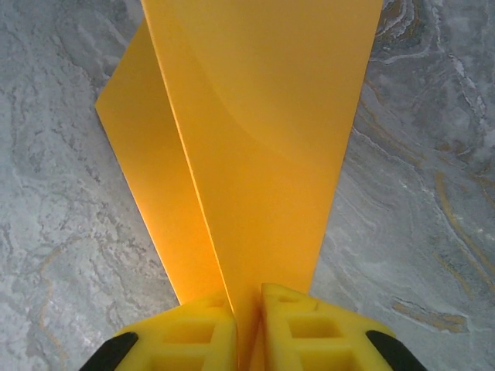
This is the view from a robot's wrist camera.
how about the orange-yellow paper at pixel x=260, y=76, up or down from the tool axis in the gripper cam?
up
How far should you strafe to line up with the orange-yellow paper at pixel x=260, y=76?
0.4 cm to the right
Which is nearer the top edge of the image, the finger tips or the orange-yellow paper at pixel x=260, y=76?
the orange-yellow paper at pixel x=260, y=76
